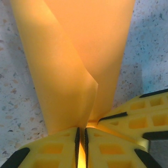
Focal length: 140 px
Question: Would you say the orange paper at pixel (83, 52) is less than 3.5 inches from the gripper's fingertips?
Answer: Yes.

